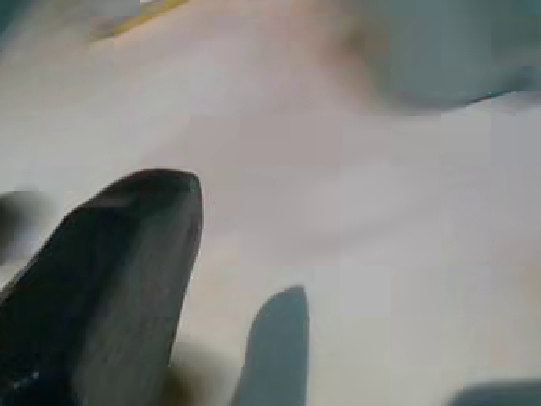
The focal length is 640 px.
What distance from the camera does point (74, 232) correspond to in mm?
81

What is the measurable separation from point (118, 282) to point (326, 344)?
0.262ft

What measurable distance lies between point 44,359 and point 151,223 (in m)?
0.026

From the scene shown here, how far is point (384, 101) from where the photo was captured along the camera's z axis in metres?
0.222

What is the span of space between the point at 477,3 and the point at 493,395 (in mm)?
116

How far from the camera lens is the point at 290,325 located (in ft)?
0.505

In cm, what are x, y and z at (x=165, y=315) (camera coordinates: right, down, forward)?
(-1.4, 1.6, 9.3)

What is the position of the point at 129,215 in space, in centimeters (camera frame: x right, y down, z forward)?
(-1.8, 0.1, 8.4)

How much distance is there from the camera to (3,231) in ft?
0.850

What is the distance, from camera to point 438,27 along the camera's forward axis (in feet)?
0.596

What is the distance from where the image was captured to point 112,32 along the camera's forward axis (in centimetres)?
45.9

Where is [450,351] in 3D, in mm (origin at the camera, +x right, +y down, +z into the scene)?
(36, 30, 128)

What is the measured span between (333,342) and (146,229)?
72 millimetres

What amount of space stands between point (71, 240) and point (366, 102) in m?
0.164

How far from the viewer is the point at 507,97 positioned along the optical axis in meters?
0.189

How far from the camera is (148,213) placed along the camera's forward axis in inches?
3.41

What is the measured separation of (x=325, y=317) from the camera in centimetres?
15.1
